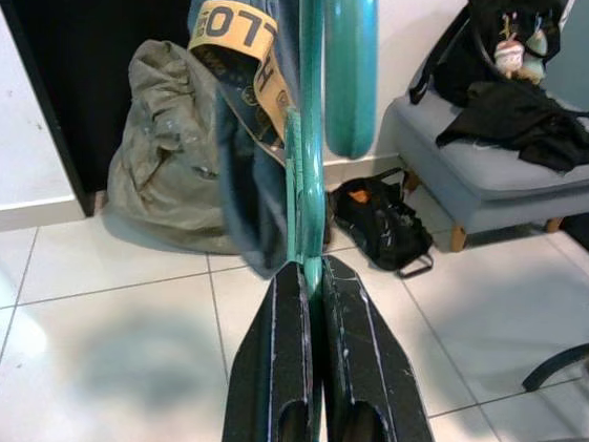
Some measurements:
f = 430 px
Q: If you stretched a string from the teal bar at <311, 123> straight to the spot at <574, 166>, how long would it be in m? Leave out the unit.
A: 1.192
Q: Need to know how much deeper the spot at <348, 247> is than the teal bar at <311, 123>. [m] Leave out the unit.
A: 1.224
Q: Find the distance between the spot at <36, 88> and the camera. [m] Leave out the unit.
A: 1.028
Q: Find the depth of the spot at <29, 398>. [m] Leave out the unit.
A: 0.912
Q: Say the depth of the spot at <212, 274>. [m] Leave out the unit.
A: 1.173
